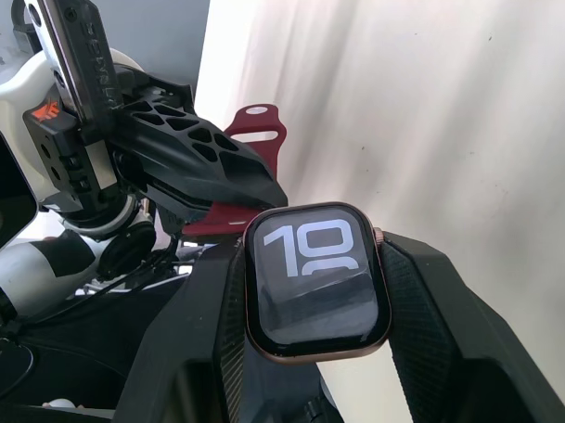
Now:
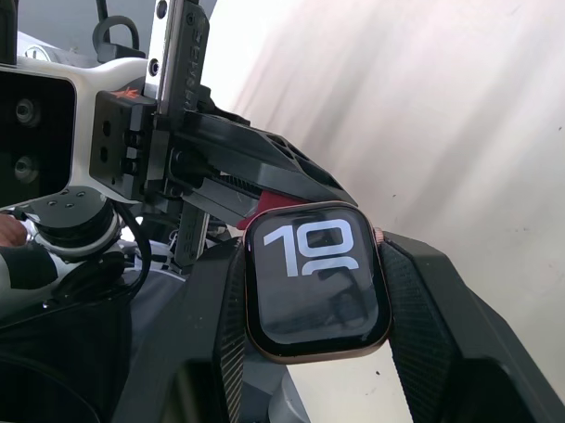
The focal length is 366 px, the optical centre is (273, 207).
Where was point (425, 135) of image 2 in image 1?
[391, 77]
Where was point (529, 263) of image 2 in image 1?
[494, 184]
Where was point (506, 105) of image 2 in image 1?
[457, 23]
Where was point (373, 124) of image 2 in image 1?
[347, 79]
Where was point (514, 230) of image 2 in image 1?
[478, 152]
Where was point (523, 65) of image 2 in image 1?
out of view
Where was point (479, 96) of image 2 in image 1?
[432, 21]
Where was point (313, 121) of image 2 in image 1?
[299, 90]
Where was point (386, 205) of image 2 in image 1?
[367, 156]
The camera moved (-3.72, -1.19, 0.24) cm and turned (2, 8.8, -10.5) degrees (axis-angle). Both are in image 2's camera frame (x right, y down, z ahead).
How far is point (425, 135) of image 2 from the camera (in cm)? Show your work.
Same point in image 1: (391, 77)
Lens distortion: small
With the camera's turn undone = (391, 77) rotated by (-2, -8.8, 10.5) degrees = (350, 113)
Shift in x = 350 - 425 = -75 px
Pixels from centre = 350 - 273 = 77 px
Depth = (focal length * move right - pixels from centre * move ahead) / shift = (366 * (-3.72) - 77 * 0.24) / (-75) = (-1361.52 - 18.48) / (-75) = -1380 / (-75) = 18.4 cm
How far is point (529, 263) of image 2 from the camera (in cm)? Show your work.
Same point in image 1: (494, 184)
Lens distortion: small
With the camera's turn undone = (494, 184) rotated by (-2, -8.8, 10.5) degrees = (423, 231)
Shift in x = 423 - 529 = -106 px
Pixels from centre = 423 - 273 = 150 px
Depth = (focal length * move right - pixels from centre * move ahead) / shift = (366 * (-3.72) - 150 * 0.24) / (-106) = (-1361.52 - 36) / (-106) = -1397.52 / (-106) = 13.2 cm
